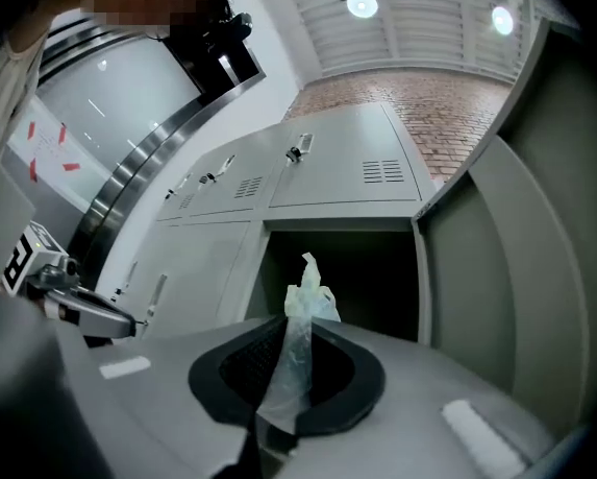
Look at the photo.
From the viewpoint of this photo, pixel x=439, y=296 is 13.0 cm away.
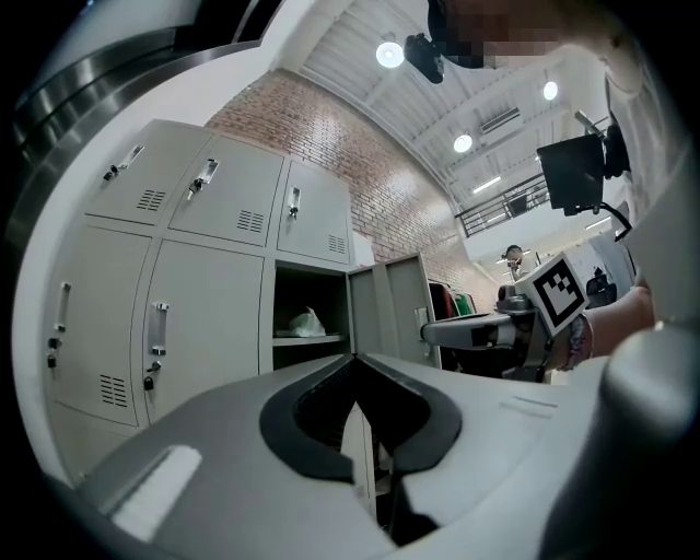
From the viewpoint of this photo, pixel x=366, y=292 is 52.4 cm away.
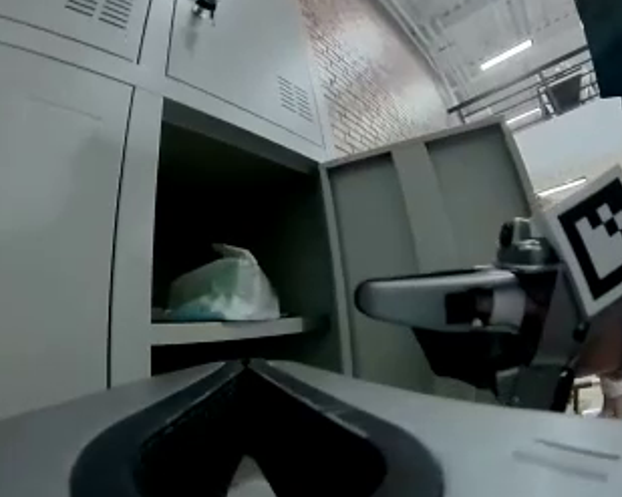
From the viewpoint of this photo, pixel x=361, y=87 is 184.6 cm away.
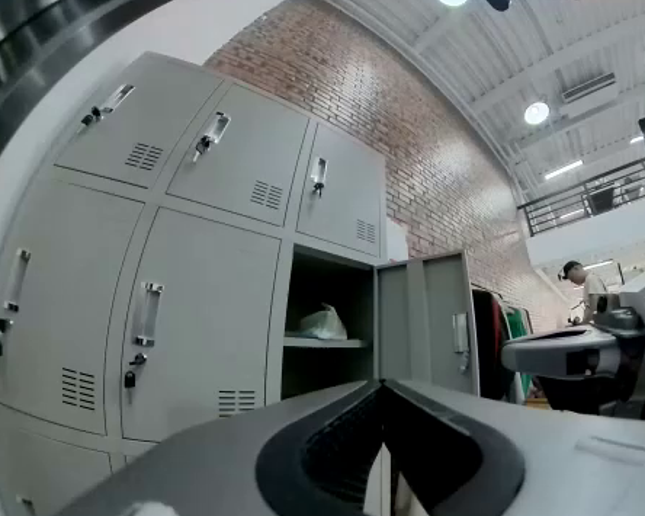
From the viewpoint of this photo, pixel x=462, y=189 is 212.0 cm away.
